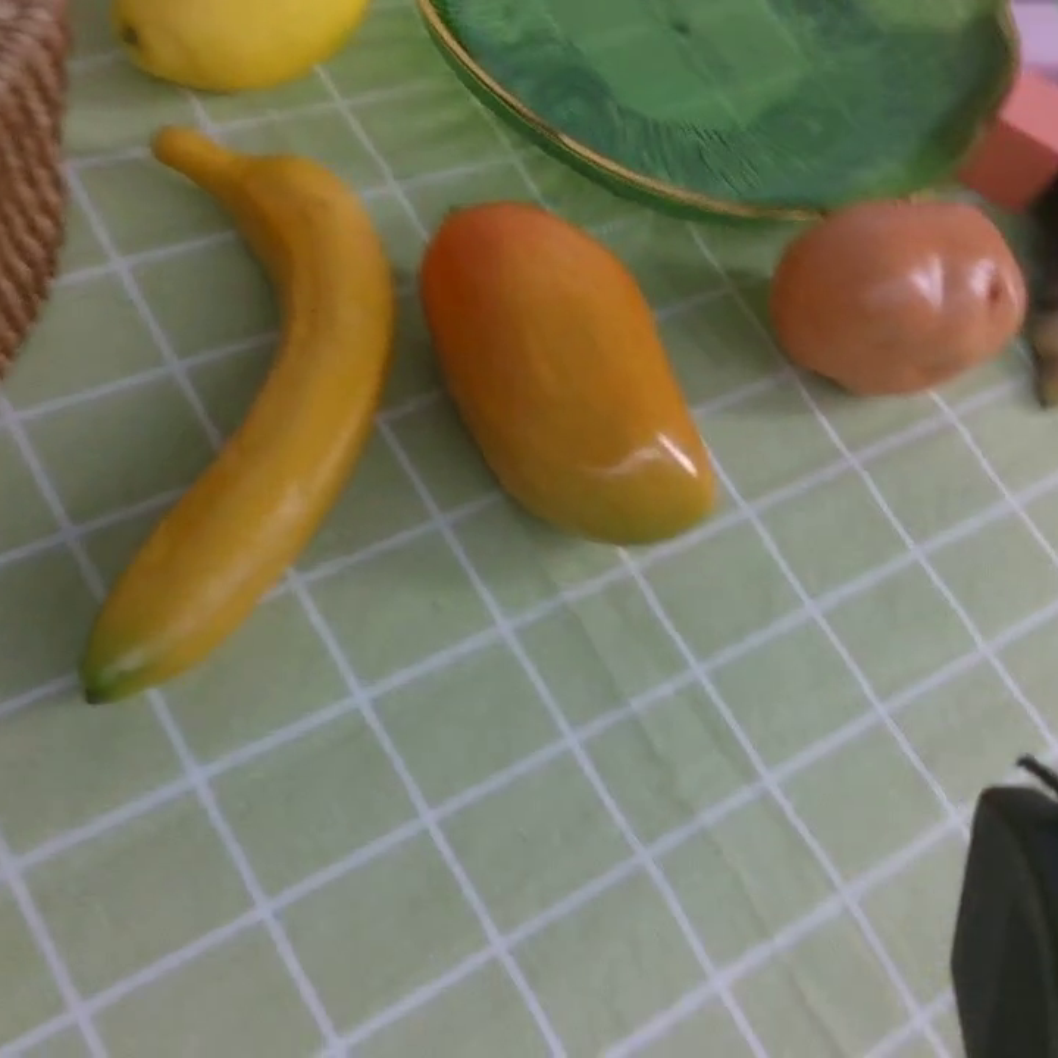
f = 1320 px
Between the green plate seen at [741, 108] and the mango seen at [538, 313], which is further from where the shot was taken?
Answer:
the green plate
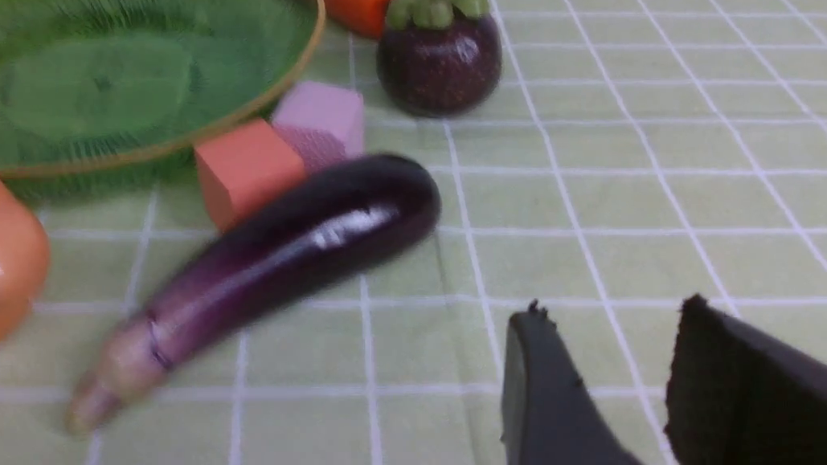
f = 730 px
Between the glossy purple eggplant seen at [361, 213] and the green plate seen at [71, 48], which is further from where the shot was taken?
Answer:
the green plate
